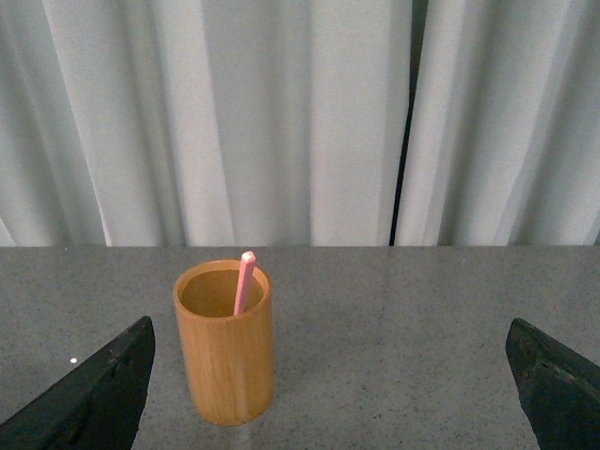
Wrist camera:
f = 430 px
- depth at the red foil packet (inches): Can't see any red foil packet.
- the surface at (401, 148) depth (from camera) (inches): 24.3
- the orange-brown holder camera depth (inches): 13.3
